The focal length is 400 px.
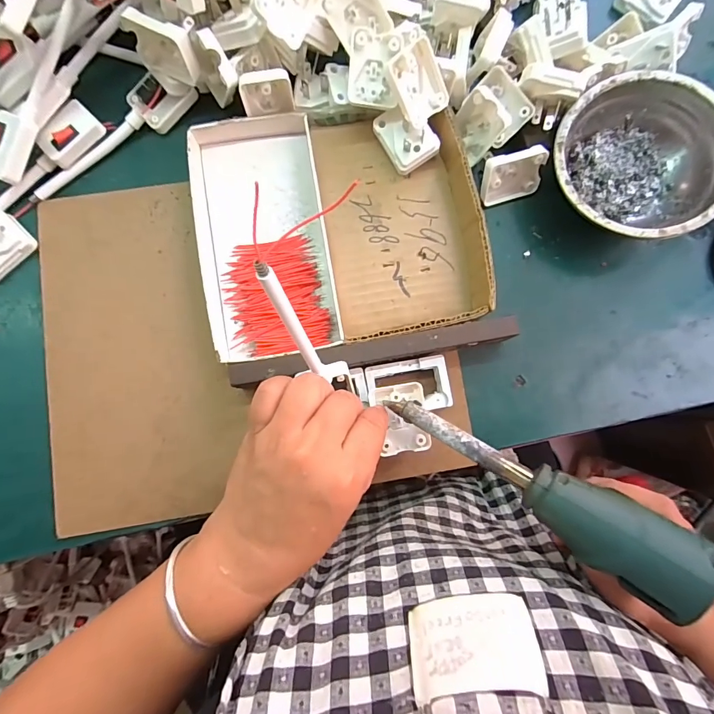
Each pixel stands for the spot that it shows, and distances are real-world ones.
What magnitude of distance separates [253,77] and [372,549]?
337mm

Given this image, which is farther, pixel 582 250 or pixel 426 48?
pixel 582 250

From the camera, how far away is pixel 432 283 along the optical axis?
31.2cm

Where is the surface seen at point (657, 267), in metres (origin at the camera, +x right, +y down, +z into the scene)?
(0.253, -0.075, 0.327)

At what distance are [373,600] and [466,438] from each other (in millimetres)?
101

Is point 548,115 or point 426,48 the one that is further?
point 548,115

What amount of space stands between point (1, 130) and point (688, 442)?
109.2cm

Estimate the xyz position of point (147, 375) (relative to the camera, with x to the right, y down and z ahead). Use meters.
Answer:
(-0.161, 0.014, 0.307)

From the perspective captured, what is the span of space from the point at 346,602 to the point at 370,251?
0.24 meters

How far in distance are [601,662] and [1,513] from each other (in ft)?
1.26

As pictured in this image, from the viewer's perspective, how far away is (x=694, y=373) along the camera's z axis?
31.4 centimetres

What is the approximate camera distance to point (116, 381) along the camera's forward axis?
11.97 inches

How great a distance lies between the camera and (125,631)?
0.713 feet

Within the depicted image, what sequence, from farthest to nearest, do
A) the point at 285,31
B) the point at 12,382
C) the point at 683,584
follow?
1. the point at 12,382
2. the point at 285,31
3. the point at 683,584

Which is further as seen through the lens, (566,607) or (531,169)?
(531,169)

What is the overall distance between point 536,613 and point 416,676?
6.5cm

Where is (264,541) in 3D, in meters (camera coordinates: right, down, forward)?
(-0.048, 0.096, 0.209)

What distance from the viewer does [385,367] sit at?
0.29 m

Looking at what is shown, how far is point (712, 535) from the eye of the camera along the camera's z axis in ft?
2.43

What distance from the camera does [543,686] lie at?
0.17m

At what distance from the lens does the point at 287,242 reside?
0.32 meters

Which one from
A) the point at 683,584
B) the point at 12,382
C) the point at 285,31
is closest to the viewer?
the point at 683,584

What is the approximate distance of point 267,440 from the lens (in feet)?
0.70
